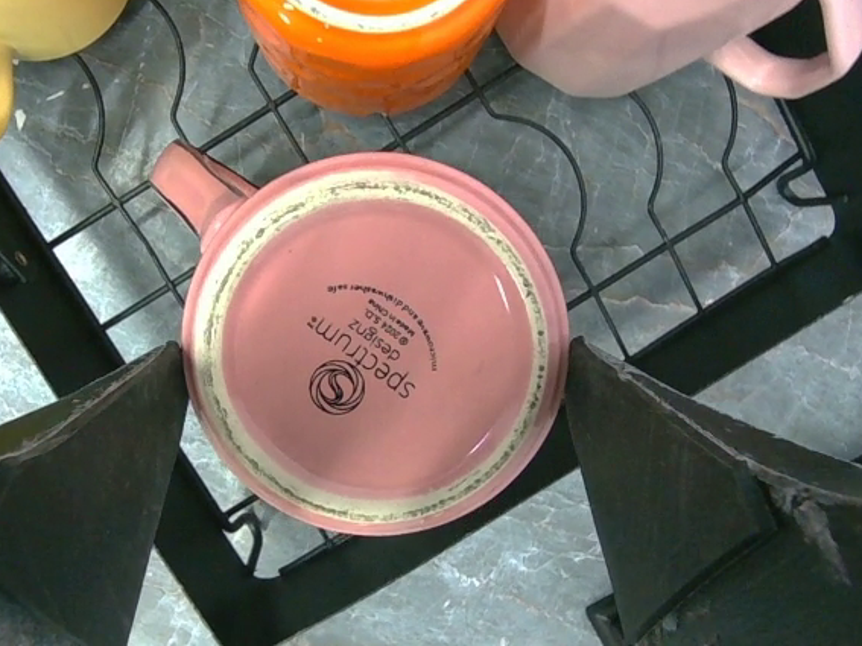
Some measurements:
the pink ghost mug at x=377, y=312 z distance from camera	140 mm
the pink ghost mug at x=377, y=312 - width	82 mm
